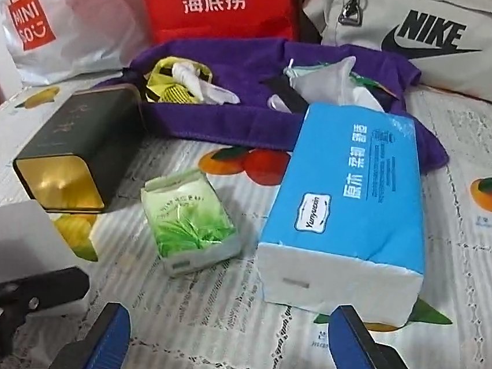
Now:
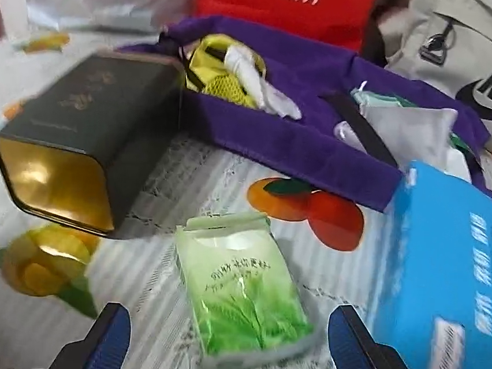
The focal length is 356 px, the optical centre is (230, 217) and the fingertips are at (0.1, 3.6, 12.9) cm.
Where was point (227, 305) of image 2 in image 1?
[171, 225]
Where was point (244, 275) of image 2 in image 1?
[182, 205]
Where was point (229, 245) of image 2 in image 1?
[176, 191]
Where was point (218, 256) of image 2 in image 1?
[166, 198]
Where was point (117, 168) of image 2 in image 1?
[97, 162]
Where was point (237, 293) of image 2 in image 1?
[178, 217]
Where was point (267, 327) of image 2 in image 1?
[201, 234]
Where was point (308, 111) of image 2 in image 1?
[248, 95]
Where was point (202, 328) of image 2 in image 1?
[157, 243]
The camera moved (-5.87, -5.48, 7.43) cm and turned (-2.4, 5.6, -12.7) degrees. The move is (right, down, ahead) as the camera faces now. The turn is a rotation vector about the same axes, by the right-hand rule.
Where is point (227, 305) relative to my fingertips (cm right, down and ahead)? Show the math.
In image 1: (171, 225)
Lens distortion: small
Corrected for the turn = (171, 225) rotated by (2.4, -5.6, 12.7) degrees = (136, 193)
Disparity in y = 193 - 305 = -112 px
Pixels from centre = 193 - 217 = -24 px
Depth = (focal length * move down - pixels from centre * move ahead) / disparity = (356 * (-5.48) - (-24) * 7.43) / (-112) = (-1950.88 - (-178.32)) / (-112) = -1772.56 / (-112) = 15.8 cm
Right of the camera = (x - centre x) * depth / focal length = (227 - 230) * 15.8 / 356 = -0.1 cm
Down from the camera = (y - centre y) * depth / focal length = (305 - 217) * 15.8 / 356 = 3.9 cm
From the fingertips = (right, down, depth) - fingertips = (-0.1, 3.9, 15.8) - (0.1, 3.6, 12.9) = (-0.2, 0.3, 2.9) cm
If I closed now, would that point be between the fingertips? no
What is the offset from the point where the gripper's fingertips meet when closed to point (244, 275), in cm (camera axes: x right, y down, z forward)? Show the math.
In image 1: (182, 205)
Lens distortion: small
Corrected for the turn = (182, 205) rotated by (2.4, -5.6, 12.7) degrees = (152, 175)
Disparity in y = 175 - 275 = -100 px
Pixels from centre = 175 - 217 = -42 px
Depth = (focal length * move down - pixels from centre * move ahead) / disparity = (356 * (-5.48) - (-42) * 7.43) / (-100) = (-1950.88 - (-312.06)) / (-100) = -1638.82 / (-100) = 16.4 cm
Right of the camera = (x - centre x) * depth / focal length = (244 - 230) * 16.4 / 356 = 0.6 cm
Down from the camera = (y - centre y) * depth / focal length = (275 - 217) * 16.4 / 356 = 2.7 cm
From the fingertips = (right, down, depth) - fingertips = (0.6, 2.7, 16.4) - (0.1, 3.6, 12.9) = (0.5, -0.9, 3.5) cm
If I closed now, would that point be between the fingertips? no
